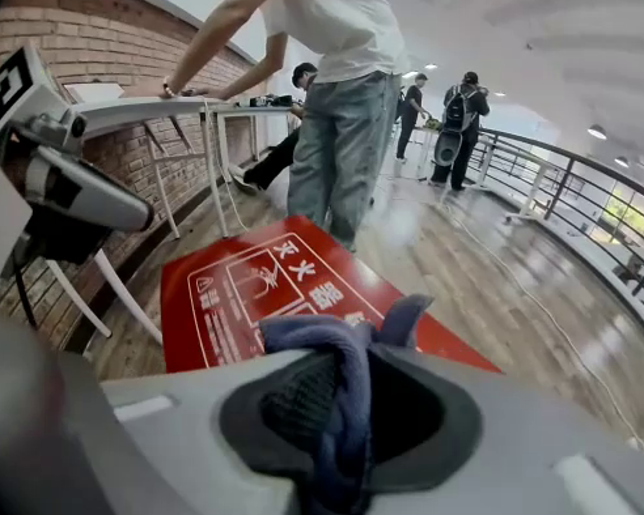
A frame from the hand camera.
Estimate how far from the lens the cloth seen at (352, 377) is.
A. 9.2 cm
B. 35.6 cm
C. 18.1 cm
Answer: A
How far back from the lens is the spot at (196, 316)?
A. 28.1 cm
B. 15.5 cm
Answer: B
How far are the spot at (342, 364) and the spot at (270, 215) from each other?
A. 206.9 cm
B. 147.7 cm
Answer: B
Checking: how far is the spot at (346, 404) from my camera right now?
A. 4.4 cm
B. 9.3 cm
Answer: B
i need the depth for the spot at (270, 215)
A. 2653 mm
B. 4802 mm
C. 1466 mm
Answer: C
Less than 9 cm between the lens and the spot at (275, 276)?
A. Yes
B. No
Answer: B
